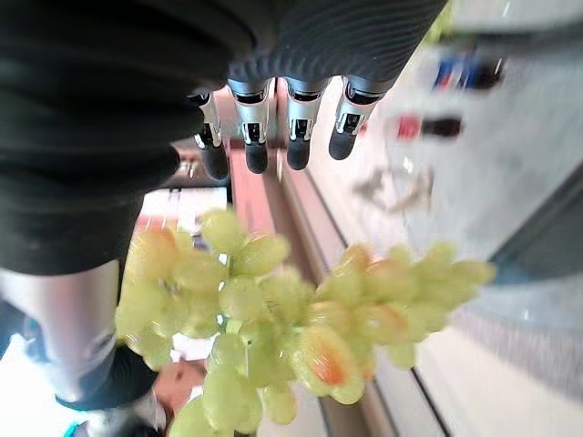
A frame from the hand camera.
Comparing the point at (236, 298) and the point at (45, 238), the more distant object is the point at (236, 298).
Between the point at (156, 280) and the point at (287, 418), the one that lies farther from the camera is the point at (287, 418).
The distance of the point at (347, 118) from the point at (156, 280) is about 0.121m.
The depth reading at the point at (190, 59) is 0.055m.
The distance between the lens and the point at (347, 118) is 0.148m.
